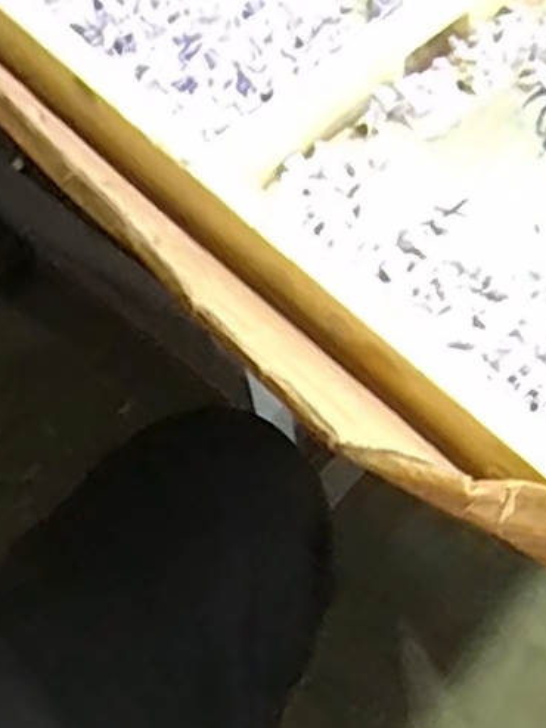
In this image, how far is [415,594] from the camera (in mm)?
948

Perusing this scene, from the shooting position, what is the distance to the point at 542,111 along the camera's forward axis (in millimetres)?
280

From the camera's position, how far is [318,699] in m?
0.924

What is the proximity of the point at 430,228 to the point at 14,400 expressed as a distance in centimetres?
102.4

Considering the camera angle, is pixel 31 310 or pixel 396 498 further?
pixel 31 310

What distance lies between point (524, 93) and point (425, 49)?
0.117 feet

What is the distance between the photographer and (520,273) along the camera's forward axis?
9.69 inches

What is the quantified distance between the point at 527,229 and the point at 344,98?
7.1cm

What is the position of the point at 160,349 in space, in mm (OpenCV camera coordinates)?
(-145, -17, 1207)

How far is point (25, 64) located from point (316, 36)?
90mm

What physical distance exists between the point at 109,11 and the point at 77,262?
35.38 inches

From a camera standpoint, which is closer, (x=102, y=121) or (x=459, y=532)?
(x=102, y=121)

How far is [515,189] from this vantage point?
0.872 feet

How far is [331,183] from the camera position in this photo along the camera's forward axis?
0.266 m

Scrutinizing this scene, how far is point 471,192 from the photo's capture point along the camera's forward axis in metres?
0.267

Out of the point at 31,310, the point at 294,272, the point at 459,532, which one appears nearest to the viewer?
the point at 294,272

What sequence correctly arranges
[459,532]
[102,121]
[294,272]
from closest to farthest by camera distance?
[294,272] < [102,121] < [459,532]

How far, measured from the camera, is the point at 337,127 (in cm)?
27.5

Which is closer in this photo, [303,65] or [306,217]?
[306,217]

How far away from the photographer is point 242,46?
285 millimetres

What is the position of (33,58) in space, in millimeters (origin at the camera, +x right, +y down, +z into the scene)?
(-69, -90, 280)

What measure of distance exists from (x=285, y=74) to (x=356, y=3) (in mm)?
44

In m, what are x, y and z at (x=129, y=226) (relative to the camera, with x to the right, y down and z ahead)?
(-0.036, -0.035, 0.238)
